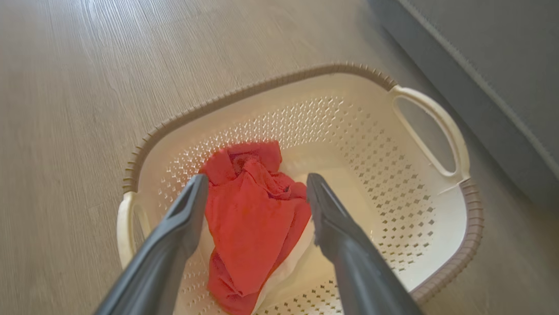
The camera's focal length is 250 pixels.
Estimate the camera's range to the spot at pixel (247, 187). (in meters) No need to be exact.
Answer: About 0.29 m.
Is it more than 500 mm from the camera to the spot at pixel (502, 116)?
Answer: No.
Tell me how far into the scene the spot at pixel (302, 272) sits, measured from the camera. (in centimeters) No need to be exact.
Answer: About 33 cm.
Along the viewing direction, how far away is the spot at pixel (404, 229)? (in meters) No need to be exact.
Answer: Maybe 0.30 m.
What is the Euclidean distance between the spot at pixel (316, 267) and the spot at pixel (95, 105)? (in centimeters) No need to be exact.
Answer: 44 cm or so.
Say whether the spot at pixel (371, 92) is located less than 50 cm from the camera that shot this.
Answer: Yes.
